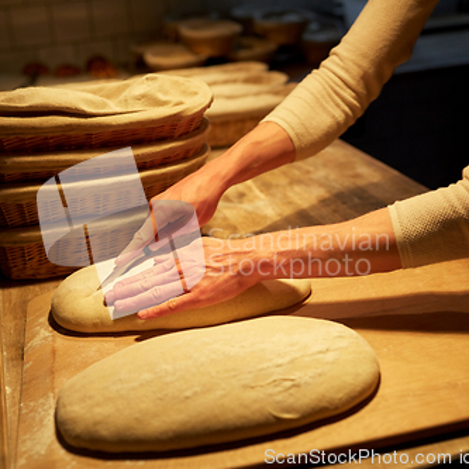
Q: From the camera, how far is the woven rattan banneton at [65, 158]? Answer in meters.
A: 0.828 meters
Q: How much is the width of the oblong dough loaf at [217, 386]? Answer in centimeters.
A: 11.9 centimeters
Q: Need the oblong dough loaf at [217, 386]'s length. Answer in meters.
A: 0.344 meters
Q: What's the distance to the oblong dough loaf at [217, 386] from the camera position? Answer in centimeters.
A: 66.2 centimeters
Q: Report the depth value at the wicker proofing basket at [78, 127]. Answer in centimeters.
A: 81.7 centimeters
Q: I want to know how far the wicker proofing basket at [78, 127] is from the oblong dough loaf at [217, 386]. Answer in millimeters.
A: 384 millimeters
